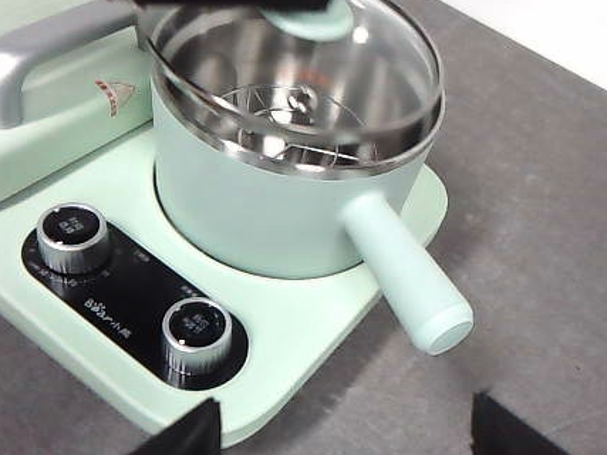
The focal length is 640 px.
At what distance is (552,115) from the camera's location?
62.7 cm

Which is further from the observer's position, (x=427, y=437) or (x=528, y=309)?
(x=528, y=309)

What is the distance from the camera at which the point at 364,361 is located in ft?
1.313

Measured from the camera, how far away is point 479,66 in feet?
2.176

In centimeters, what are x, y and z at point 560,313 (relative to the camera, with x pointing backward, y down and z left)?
(-45.6, 6.3, -18.8)

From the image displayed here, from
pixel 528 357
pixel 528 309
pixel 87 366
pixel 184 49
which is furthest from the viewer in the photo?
pixel 528 309

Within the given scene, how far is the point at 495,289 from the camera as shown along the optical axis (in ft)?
1.510

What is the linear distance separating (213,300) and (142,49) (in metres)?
0.171

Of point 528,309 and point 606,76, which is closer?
point 528,309

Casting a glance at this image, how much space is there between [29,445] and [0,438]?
0.015 metres

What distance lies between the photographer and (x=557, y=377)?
416 millimetres

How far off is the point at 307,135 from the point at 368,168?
0.035 metres

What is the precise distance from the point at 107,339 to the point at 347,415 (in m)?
0.145

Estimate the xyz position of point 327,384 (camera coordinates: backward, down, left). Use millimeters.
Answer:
(-385, 96, -15)

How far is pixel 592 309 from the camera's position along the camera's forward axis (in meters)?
0.463

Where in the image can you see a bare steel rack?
(285, 117)

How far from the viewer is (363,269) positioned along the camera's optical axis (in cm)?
37.6

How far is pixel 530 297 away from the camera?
1.511 ft
